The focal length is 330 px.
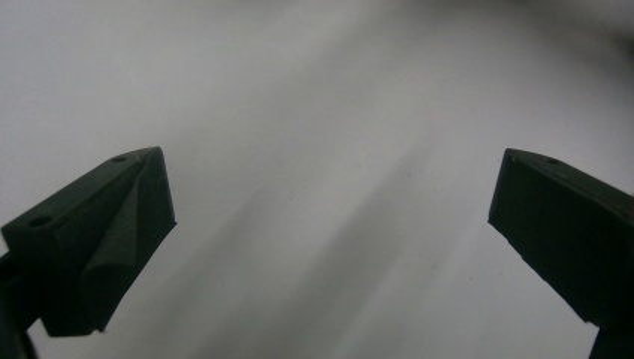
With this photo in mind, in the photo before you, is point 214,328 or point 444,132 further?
point 444,132

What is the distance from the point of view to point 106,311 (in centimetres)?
6.2

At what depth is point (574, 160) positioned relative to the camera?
156 millimetres

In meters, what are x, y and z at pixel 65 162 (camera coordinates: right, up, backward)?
(-0.091, 0.006, -0.116)

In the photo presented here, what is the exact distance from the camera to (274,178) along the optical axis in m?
0.128

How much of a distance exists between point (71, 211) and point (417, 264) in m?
0.112

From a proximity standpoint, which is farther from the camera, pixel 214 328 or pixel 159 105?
pixel 159 105

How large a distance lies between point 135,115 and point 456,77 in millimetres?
147

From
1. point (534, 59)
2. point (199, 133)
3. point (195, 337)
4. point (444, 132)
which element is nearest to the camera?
point (195, 337)

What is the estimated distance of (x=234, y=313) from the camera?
4.35 inches

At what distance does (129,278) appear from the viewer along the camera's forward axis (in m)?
0.068

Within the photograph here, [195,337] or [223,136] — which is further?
[223,136]

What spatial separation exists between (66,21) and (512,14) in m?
0.221

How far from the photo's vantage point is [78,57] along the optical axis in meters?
0.129

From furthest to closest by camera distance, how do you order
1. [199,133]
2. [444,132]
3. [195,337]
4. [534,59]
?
1. [534,59]
2. [444,132]
3. [199,133]
4. [195,337]

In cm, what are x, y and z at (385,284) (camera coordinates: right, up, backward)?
(2.6, -4.0, -12.3)

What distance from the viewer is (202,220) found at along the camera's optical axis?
118mm

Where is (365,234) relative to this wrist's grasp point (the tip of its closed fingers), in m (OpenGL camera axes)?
(0.014, -0.026, -0.020)

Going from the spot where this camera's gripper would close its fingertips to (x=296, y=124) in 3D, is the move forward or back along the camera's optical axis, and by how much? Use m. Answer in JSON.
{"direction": "forward", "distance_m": 0.029}

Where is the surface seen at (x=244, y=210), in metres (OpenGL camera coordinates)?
(-0.027, -0.011, -0.122)

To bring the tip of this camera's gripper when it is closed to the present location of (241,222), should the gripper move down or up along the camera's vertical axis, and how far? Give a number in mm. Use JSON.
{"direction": "down", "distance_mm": 20}

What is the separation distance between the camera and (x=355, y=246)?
125 mm

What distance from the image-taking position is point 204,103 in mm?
132

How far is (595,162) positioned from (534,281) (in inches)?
2.90

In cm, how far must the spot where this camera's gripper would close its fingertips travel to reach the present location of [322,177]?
2.4

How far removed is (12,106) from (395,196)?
0.489ft

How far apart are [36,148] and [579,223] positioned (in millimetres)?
161
